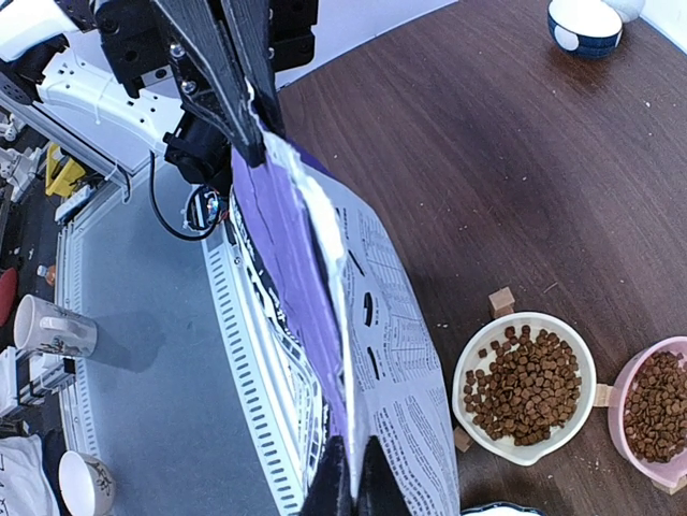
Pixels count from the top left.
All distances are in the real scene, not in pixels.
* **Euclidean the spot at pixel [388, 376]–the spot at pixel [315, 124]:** 42 cm
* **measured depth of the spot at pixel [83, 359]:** 53 cm
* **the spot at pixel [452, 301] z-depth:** 37 cm
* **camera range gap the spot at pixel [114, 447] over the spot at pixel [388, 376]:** 25 cm
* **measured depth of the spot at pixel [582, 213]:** 34 cm
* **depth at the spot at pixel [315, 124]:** 52 cm
